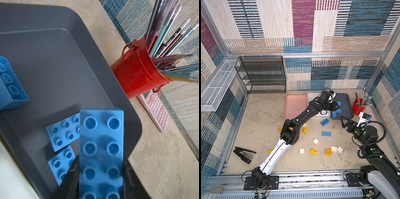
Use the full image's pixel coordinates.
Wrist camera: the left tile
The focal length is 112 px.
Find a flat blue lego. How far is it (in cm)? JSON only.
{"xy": [101, 151], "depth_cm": 8.0}
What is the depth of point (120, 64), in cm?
22.1
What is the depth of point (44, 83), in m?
0.180
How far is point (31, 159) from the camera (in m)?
0.141
